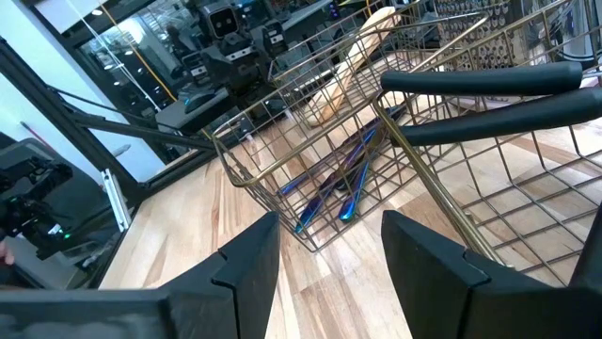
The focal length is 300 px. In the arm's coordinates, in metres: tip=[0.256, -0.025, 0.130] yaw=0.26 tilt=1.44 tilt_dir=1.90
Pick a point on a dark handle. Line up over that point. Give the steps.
Dark handle: pixel (569, 108)
Going straight down, the gripper lands: below the picture
Gap right in the picture ≈ 0.128 m
Gap up in the picture ≈ 0.077 m
Picture right, in the arm's axes = (cos(yaw), sin(yaw)) = (cos(0.26), sin(0.26)) = (0.966, 0.257)
Picture up, in the arm's axes = (-sin(yaw), cos(yaw)) = (-0.257, 0.966)
Move = gap right × picture right + gap up × picture up = 0.128 × (0.966, 0.257) + 0.077 × (-0.257, 0.966) = (0.104, 0.107) m
Target = tip + move = (0.256, -0.025) + (0.104, 0.107) = (0.360, 0.082) m
Length of the move = √(0.104² + 0.107²) = 0.149 m
Lined up to begin with (within 0.02 m)? 0.149 ≥ 0.02, so no
